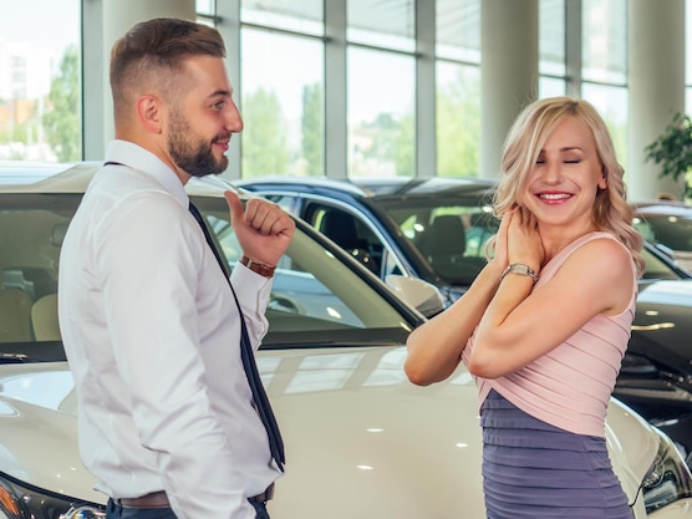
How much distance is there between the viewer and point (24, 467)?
8.14 ft

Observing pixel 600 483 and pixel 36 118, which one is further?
pixel 36 118

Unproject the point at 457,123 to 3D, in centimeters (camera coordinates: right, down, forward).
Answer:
(180, -220, 2019)

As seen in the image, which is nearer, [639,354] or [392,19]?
[639,354]

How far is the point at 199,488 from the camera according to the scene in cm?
174

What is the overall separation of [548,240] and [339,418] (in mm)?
654

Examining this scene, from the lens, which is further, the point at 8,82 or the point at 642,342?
the point at 8,82

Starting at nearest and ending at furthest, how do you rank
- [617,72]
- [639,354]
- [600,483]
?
[600,483] < [639,354] < [617,72]

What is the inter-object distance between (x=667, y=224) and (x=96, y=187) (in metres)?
6.85

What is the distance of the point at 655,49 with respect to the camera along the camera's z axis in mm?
21287

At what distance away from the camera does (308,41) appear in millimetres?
17124

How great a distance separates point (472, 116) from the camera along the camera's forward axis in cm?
2052

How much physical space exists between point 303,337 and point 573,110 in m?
1.38

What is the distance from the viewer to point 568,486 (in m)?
2.25

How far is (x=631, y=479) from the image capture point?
2.99 metres

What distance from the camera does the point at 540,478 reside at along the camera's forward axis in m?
2.27

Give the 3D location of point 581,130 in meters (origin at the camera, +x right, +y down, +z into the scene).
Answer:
(0.46, -0.25, 2.44)

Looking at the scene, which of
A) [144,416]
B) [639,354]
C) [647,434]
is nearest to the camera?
[144,416]

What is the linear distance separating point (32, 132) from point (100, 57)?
112 centimetres

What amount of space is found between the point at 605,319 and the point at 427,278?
3.74 m

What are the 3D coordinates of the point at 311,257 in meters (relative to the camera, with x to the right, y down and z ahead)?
(-0.11, -0.01, 4.08)

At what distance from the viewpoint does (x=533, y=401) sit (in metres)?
2.31

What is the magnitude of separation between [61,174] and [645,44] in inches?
741
